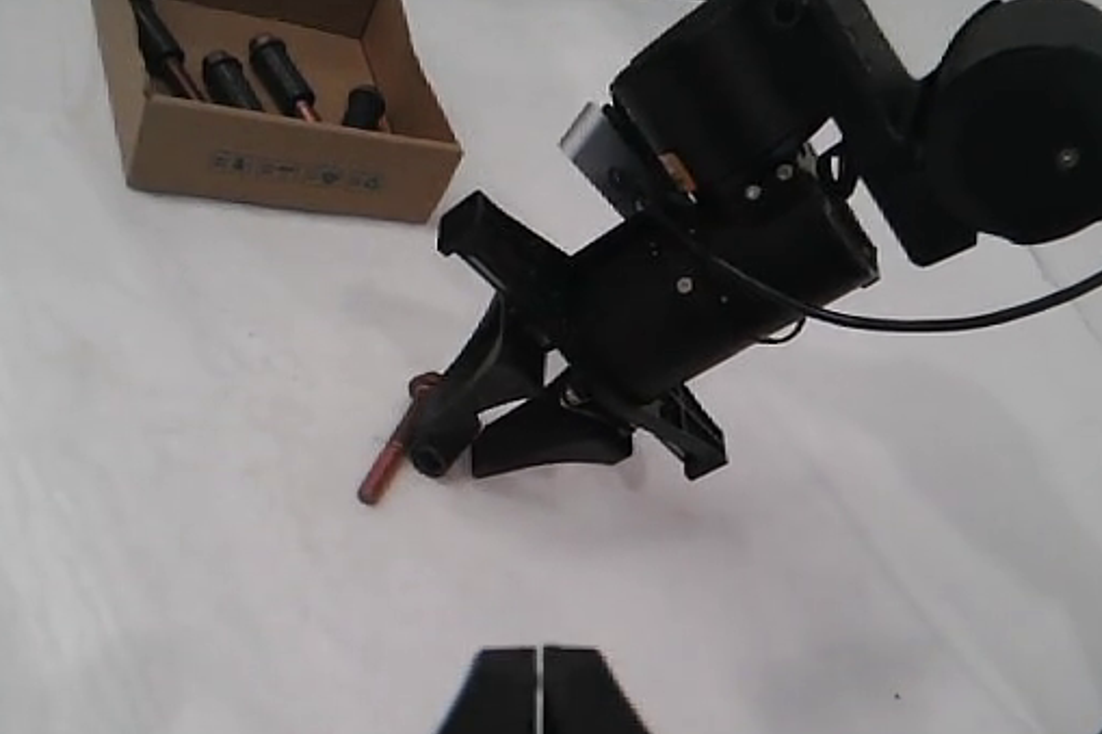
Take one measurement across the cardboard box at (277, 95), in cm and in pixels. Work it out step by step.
Real size: about 15.2 cm
Edges: (111, 95), (434, 95)
Size in the image = 434 - 111 = 323 px
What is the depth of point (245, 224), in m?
0.495
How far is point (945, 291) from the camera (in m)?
0.755
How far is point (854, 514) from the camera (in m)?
0.572
